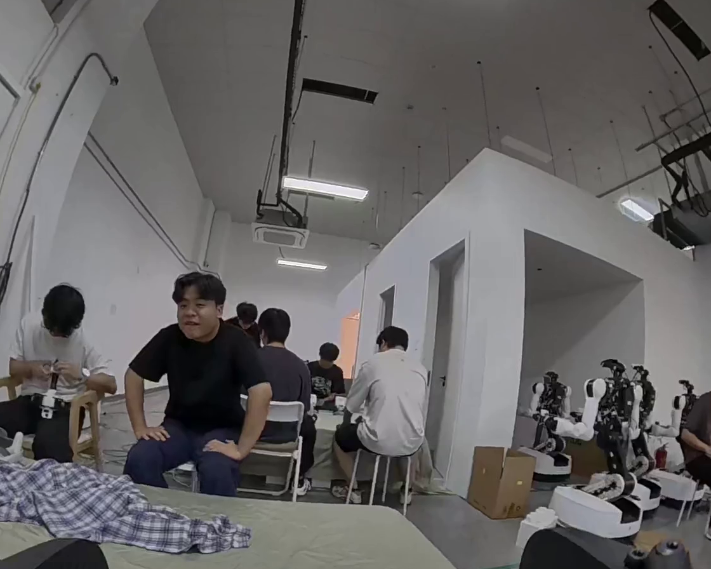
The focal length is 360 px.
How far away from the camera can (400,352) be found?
2.303 metres

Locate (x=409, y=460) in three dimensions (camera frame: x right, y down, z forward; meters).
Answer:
(0.373, 1.120, 2.137)

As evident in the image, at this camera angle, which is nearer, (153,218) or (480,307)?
(480,307)

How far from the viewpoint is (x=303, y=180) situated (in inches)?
199.70

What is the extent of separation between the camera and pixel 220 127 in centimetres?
642.3

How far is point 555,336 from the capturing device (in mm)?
4724

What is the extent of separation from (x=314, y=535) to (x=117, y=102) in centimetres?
536.4

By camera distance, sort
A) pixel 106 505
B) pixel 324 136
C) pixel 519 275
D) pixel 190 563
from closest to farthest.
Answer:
pixel 190 563
pixel 106 505
pixel 519 275
pixel 324 136

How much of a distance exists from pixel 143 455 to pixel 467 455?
2.443 m

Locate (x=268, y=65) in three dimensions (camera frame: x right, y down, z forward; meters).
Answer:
(-1.201, -3.452, 4.925)

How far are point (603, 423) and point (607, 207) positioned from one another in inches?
106.61

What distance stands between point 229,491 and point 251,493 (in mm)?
1297

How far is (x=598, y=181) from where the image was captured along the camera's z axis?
6435 mm

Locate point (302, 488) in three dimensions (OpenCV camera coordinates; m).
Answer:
(-0.357, 1.429, 2.244)

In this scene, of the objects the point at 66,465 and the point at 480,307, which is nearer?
the point at 66,465

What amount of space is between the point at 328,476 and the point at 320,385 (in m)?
1.251

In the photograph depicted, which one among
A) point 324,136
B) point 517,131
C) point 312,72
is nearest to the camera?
point 312,72

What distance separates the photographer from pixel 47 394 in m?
1.102

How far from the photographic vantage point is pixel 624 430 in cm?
182.2

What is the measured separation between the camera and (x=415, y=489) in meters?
2.551

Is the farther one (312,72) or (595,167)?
(595,167)

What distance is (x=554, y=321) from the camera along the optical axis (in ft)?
15.738

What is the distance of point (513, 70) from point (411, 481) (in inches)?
215.13
